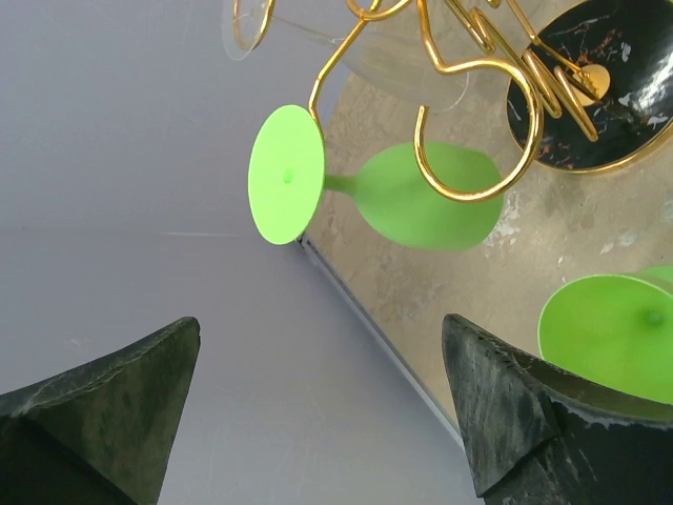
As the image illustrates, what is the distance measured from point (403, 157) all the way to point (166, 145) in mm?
420

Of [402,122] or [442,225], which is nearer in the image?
[442,225]

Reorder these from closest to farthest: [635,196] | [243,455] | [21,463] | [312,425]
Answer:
[21,463], [635,196], [243,455], [312,425]

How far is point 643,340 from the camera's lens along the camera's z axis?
303 millimetres

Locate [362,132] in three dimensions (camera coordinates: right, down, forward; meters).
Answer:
(0.030, -0.184, 0.606)

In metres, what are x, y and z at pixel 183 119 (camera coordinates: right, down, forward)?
(-0.216, -0.186, 0.554)

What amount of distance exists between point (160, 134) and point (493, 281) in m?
0.468

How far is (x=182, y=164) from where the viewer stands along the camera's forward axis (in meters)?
0.595

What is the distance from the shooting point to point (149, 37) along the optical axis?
47.3 cm

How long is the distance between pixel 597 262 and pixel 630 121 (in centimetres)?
12.6

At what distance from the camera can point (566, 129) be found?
378 mm

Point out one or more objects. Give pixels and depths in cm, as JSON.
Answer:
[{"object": "rack", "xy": [478, 63], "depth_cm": 14.1}]

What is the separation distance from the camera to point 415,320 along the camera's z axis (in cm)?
54.3

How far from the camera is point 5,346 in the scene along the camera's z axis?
40.3cm

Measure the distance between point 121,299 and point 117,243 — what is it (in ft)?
0.377

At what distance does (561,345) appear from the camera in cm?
26.8

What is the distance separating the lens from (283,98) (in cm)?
61.2

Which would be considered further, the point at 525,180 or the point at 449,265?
the point at 449,265
